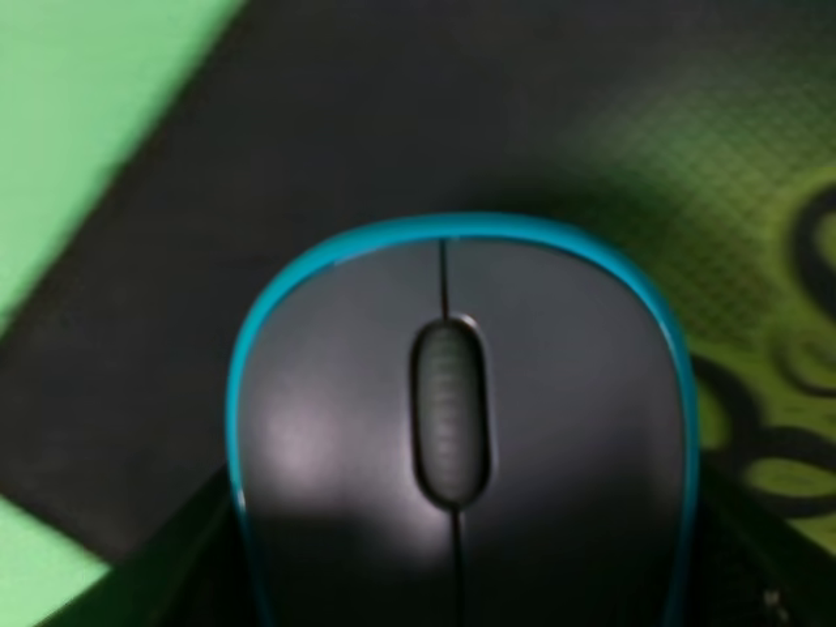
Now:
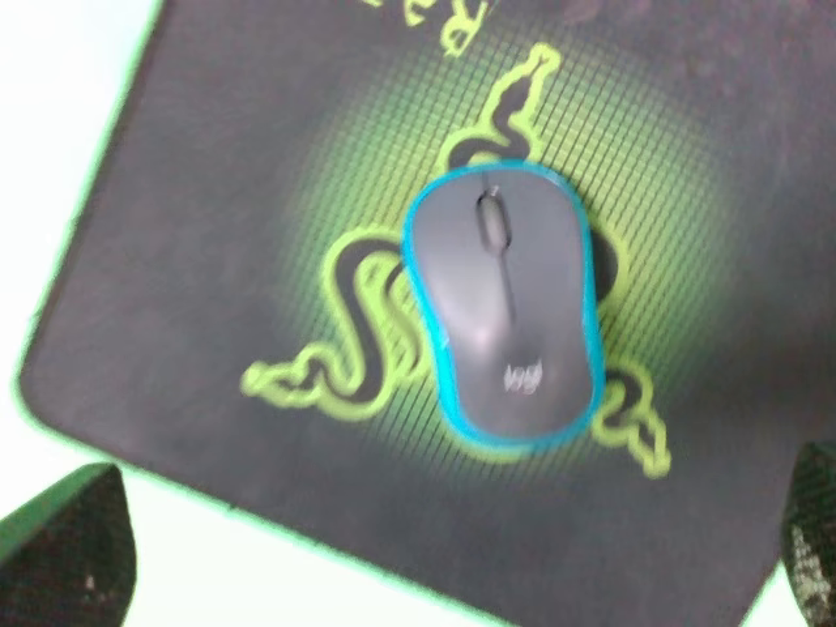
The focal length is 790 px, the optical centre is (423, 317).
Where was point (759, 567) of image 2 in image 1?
on the gripper
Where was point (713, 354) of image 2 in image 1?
out of view
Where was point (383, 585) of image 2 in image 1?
out of view
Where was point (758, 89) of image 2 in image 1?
out of view
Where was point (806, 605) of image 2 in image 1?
on the gripper
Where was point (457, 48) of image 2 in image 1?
out of view
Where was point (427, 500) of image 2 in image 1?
out of view
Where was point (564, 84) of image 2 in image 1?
out of view
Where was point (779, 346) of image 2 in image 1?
out of view
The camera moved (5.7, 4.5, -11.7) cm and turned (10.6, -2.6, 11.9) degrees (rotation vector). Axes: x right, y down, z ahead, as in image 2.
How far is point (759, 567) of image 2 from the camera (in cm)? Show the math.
Same point in image 1: it moves with the camera, so can't triangulate
Depth by eye ≈ 9.3 cm
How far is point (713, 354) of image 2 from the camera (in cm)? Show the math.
Same point in image 1: out of view, so can't triangulate
Depth by eye ≈ 27.7 cm
